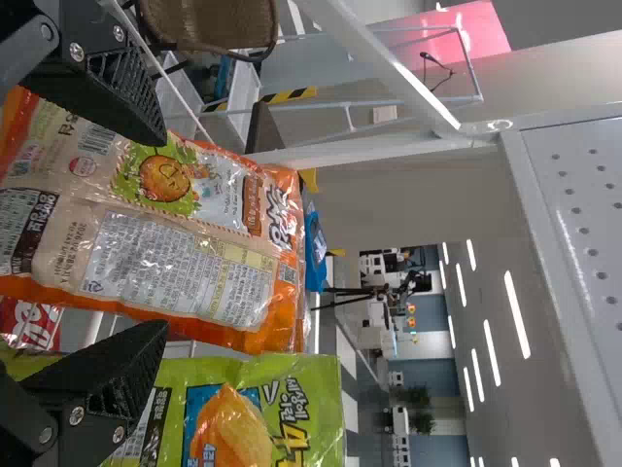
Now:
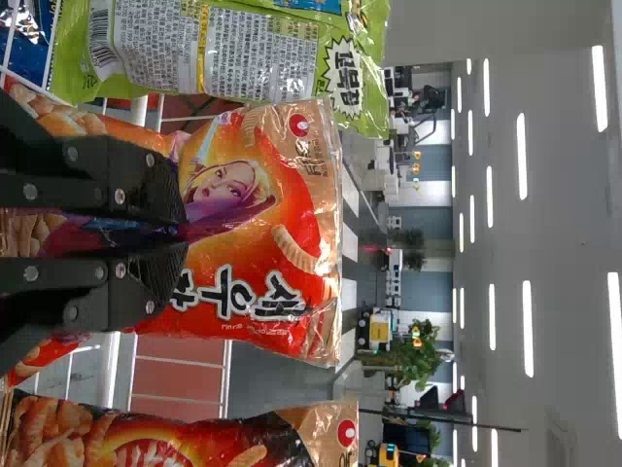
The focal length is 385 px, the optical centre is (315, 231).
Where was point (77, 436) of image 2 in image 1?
out of view
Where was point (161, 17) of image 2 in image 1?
out of view
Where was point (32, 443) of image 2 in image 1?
out of view
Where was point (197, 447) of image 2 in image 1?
out of view
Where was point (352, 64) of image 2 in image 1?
out of view
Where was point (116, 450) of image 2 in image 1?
out of view
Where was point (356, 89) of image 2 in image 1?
out of view
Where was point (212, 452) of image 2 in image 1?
out of view
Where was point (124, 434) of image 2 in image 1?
out of view
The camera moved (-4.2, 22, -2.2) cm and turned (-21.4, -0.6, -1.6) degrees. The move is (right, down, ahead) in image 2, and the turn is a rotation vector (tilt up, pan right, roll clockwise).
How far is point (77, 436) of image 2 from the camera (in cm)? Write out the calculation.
In image 1: out of view, so can't triangulate
Estimated depth: about 21.0 cm
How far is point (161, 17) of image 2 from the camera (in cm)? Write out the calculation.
In image 1: out of view, so can't triangulate
Estimated depth: about 23.9 cm
